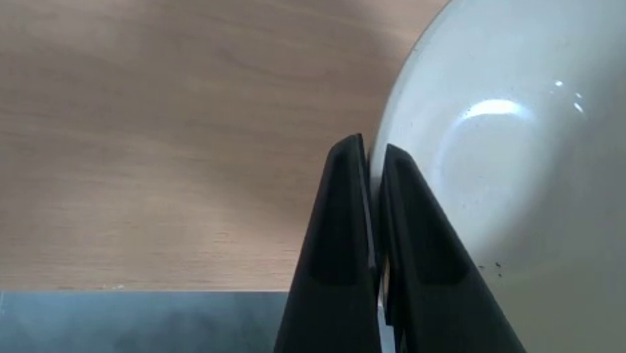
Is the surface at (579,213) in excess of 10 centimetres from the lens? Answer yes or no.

yes

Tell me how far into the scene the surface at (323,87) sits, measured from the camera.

19.8 centimetres

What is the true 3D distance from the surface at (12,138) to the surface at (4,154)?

0.6 centimetres

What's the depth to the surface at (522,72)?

18.1 centimetres

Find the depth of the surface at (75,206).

15.0 centimetres

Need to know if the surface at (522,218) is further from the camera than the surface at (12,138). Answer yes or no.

yes

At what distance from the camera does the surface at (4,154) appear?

14.6 centimetres

